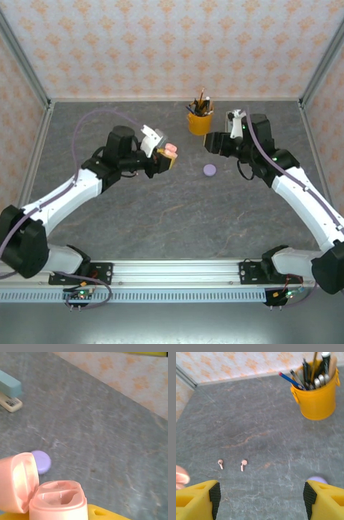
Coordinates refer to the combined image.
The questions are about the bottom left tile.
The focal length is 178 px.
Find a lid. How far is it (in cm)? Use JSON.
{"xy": [9, 483], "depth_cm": 6.2}
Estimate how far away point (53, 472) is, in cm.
35.3
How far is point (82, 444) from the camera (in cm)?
41.9
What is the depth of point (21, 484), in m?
0.07
